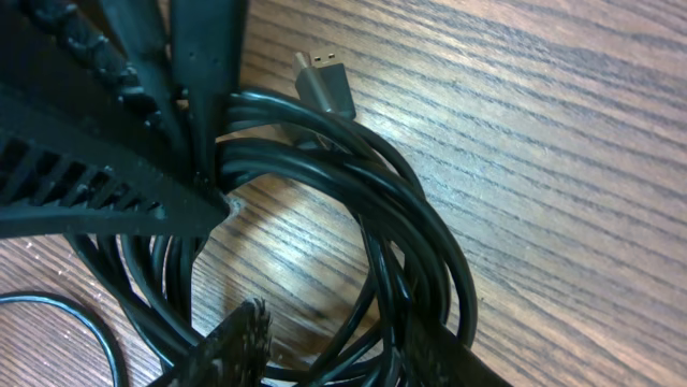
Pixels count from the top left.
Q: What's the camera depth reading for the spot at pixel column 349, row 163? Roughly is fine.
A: About 0.09 meters.
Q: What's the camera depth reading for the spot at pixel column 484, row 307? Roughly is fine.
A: About 0.14 meters.
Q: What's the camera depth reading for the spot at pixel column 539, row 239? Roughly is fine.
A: About 0.14 meters.
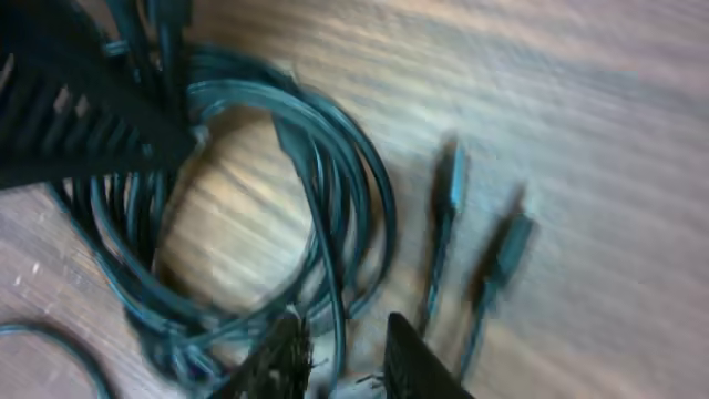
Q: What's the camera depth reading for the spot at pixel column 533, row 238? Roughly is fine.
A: About 0.13 meters.
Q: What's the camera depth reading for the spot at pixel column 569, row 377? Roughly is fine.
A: About 0.13 meters.
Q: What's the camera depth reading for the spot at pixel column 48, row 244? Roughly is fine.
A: About 0.16 meters.
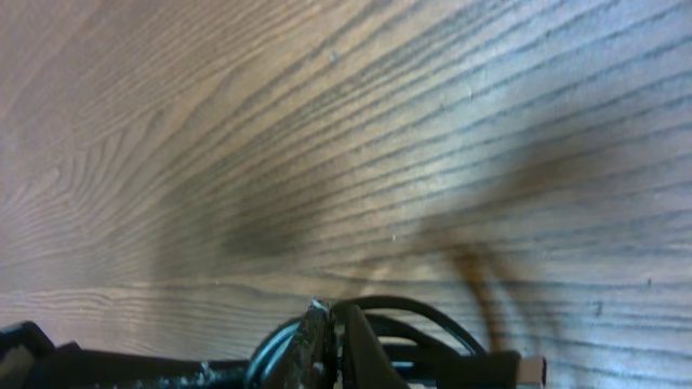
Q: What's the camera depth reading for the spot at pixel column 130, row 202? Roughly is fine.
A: About 0.28 meters.
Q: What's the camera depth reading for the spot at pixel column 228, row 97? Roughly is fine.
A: About 0.20 meters.
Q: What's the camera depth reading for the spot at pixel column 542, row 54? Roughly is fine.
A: About 0.12 meters.
